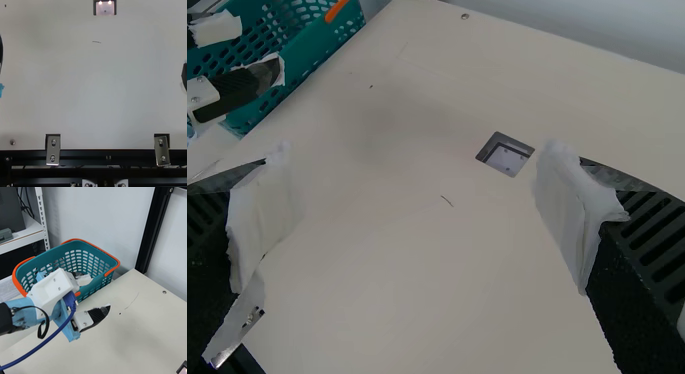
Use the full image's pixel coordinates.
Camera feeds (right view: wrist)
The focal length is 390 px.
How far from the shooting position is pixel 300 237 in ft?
1.739

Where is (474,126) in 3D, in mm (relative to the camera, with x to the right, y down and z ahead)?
(54, -85, 550)

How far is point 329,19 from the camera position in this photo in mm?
662

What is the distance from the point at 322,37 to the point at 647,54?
530mm

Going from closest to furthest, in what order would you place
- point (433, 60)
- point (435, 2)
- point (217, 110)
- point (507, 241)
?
point (217, 110) < point (507, 241) < point (433, 60) < point (435, 2)

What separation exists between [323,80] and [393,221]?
12.41 inches

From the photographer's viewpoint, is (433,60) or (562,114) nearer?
(562,114)

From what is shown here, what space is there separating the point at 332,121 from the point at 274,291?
267 millimetres

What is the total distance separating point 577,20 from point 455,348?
1.676 ft

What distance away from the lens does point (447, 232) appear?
483 millimetres

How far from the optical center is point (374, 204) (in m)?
0.527

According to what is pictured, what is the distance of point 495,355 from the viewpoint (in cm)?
40.7

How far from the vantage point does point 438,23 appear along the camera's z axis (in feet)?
2.209

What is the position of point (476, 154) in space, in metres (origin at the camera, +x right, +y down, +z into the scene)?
(0.054, -0.044, 0.528)

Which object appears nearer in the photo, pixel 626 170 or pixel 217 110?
pixel 217 110

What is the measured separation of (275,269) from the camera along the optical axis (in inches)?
20.31

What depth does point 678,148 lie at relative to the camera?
1.517 ft
